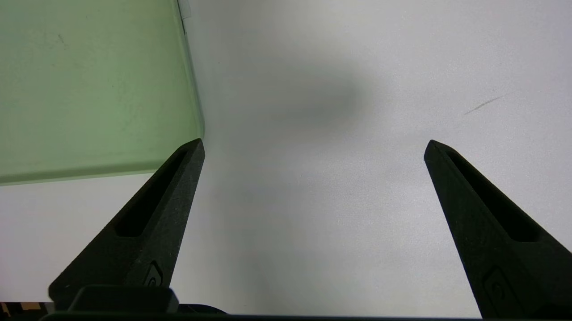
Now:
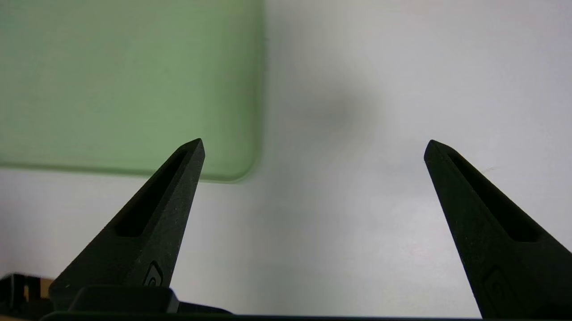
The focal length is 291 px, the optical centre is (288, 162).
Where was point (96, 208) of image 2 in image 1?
[31, 222]
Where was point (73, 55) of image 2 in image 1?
out of view
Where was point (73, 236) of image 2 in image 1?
[15, 257]
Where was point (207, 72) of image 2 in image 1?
[111, 33]
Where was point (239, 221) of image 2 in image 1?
[196, 211]
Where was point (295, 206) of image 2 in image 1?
[256, 184]
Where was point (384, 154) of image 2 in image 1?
[352, 104]
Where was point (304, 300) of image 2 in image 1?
[287, 284]
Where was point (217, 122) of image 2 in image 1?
[141, 98]
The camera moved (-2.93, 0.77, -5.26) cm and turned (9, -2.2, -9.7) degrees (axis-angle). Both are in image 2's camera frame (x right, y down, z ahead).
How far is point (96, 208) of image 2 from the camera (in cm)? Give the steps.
Same point in image 1: (31, 222)
Lens distortion: small
With the camera's turn undone = (31, 222) rotated by (-9, 2.2, 9.7) degrees = (32, 224)
Parallax in x = 32 - 96 = -64 px
Pixels from centre = 32 - 288 = -256 px
Depth = (focal length * move right - pixels from centre * move ahead) / parallax = (291 * (-2.93) - (-256) * (-5.26)) / (-64) = (-852.63 - 1346.56) / (-64) = -2199.19 / (-64) = 34.4 cm
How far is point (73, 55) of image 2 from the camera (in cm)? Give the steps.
Same point in image 1: out of view, so can't triangulate
Depth by eye: about 32.8 cm
